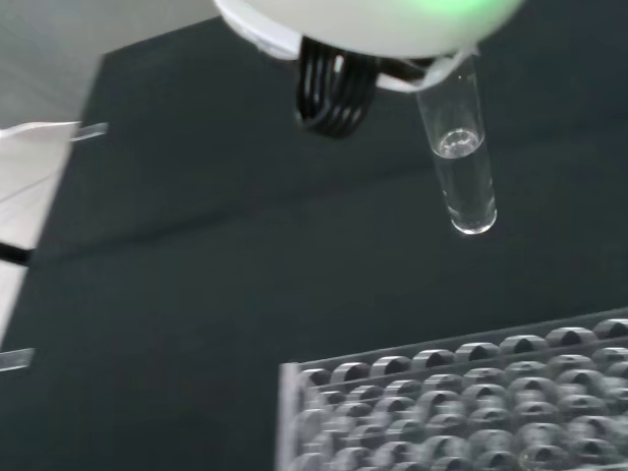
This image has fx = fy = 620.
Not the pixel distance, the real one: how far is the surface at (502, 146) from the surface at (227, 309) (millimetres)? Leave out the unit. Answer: 259
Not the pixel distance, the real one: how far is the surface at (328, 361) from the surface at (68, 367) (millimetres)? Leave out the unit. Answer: 226
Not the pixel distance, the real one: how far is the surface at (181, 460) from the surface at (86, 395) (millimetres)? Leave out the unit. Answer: 110
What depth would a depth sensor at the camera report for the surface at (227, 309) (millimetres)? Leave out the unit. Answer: 500
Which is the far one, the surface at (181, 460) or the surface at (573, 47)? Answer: surface at (573, 47)
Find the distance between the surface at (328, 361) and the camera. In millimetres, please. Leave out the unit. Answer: 442
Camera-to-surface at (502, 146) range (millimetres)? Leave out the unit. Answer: 508
